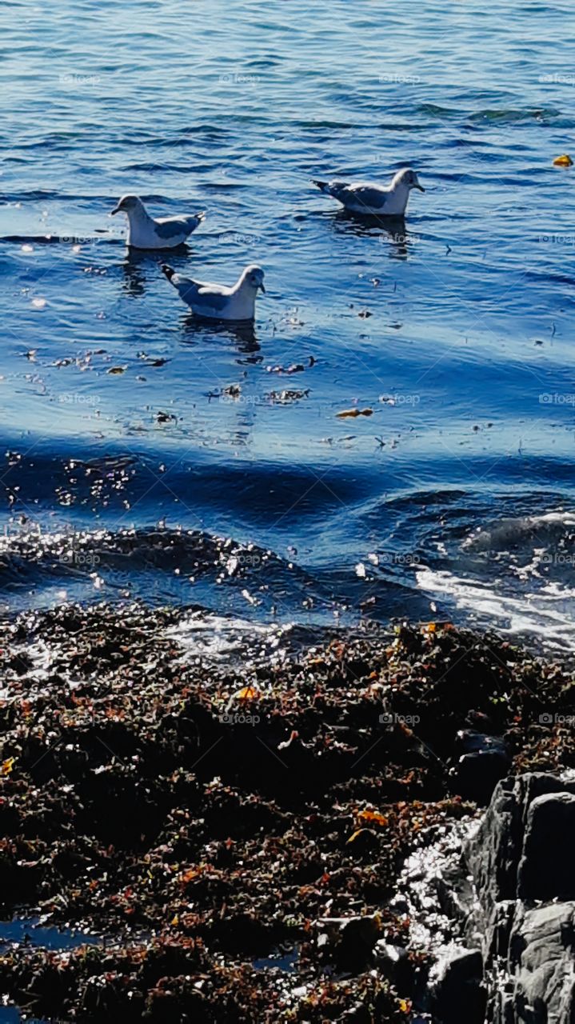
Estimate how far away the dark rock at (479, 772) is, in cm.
694.1
